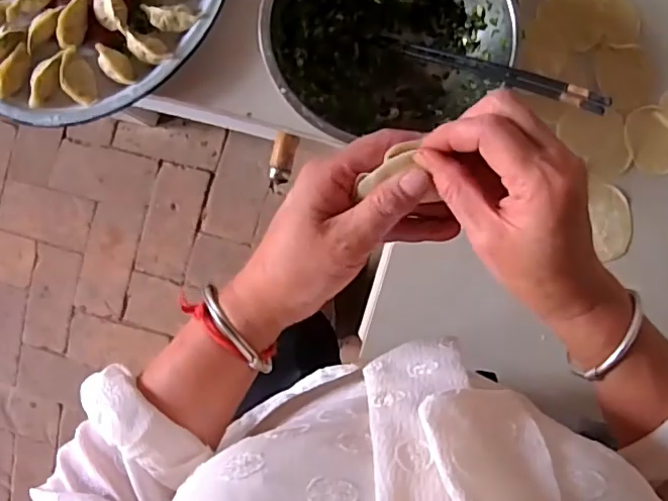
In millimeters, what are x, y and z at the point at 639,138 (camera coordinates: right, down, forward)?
(309, -122, 576)

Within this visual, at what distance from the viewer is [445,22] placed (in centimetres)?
55.8

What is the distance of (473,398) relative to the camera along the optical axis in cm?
28.6

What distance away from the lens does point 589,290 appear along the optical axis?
1.011 ft

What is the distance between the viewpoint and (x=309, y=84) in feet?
1.773

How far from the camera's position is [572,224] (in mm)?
289

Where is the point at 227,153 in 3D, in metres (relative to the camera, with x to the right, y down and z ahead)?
(-0.221, -0.204, 1.274)

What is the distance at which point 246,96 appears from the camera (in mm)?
569

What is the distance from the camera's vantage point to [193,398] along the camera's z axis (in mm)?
351

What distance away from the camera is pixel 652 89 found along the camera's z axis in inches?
22.51

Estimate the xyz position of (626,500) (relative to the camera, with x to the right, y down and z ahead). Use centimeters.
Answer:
(12.8, 10.7, 23.4)

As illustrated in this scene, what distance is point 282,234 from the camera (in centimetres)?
34.4
